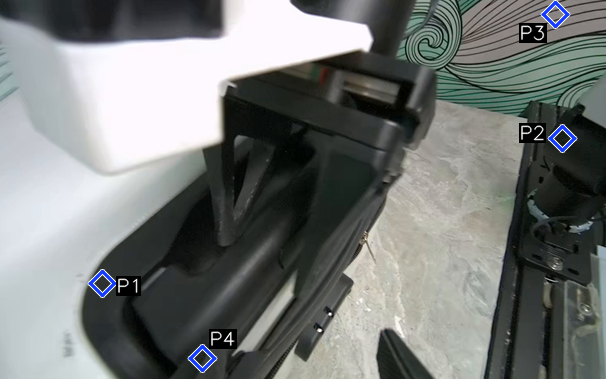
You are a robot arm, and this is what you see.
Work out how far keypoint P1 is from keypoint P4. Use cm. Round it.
7 cm
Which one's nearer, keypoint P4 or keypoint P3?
keypoint P4
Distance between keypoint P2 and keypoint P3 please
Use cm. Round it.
32 cm
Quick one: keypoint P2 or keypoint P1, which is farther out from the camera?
keypoint P2
